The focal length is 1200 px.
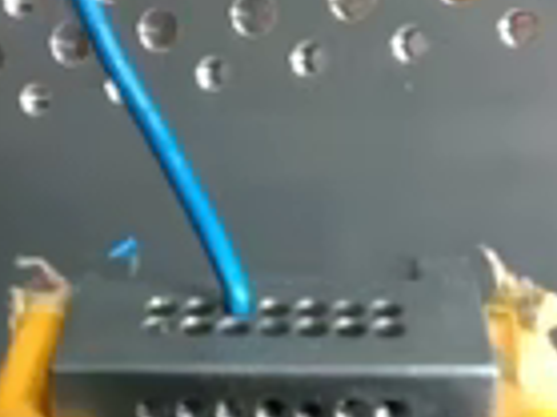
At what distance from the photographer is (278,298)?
0.124 m

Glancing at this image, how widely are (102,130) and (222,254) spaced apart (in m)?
0.124

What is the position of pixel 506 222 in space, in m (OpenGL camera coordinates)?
(0.043, -0.003, -0.225)

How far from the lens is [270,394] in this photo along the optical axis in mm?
114

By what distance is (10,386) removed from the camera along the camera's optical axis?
12.0cm

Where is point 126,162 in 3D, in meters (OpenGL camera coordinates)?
(-0.031, 0.009, -0.247)

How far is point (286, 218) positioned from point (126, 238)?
0.116 feet

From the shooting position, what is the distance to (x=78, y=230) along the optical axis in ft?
0.826

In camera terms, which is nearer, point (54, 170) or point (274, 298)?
point (274, 298)

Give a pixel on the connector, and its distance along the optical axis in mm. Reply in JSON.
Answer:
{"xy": [266, 362], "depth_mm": 114}

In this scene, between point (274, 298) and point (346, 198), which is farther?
point (346, 198)

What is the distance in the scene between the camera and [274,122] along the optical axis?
236mm

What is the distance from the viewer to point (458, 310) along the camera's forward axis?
121 millimetres

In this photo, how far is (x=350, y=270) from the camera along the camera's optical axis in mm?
235

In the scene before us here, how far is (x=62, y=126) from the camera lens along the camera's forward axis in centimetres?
25.0

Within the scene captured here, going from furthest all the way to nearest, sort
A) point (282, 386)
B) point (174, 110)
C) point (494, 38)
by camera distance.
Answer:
point (174, 110), point (494, 38), point (282, 386)

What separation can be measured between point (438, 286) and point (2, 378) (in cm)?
4.6

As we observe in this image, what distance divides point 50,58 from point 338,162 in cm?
6.5
